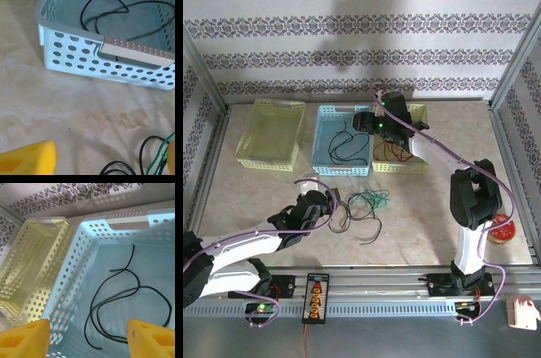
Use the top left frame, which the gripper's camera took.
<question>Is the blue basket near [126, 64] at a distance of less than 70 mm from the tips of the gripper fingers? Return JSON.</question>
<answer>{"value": false}</answer>
